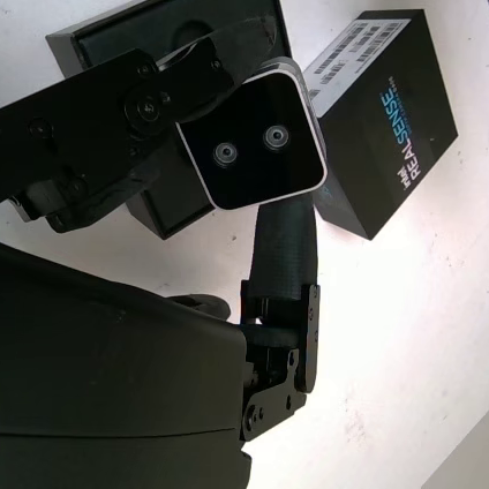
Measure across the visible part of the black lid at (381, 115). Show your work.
Actual size: about 11.7 cm
Edges: (373, 12), (390, 217)
Apparent size = sqrt((390 - 373)^2 + (217 - 12)^2) = 206 px
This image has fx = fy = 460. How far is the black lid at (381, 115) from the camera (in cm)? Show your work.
Depth = focal length * actual size / apparent size = 460 * 11.7 / 206 = 26.1 cm
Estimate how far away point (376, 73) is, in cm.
22.8
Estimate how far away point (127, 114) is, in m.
0.086
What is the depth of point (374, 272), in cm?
35.0
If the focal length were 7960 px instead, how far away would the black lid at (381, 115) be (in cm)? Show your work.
Depth = focal length * actual size / apparent size = 7960 * 11.7 / 206 = 452.1 cm
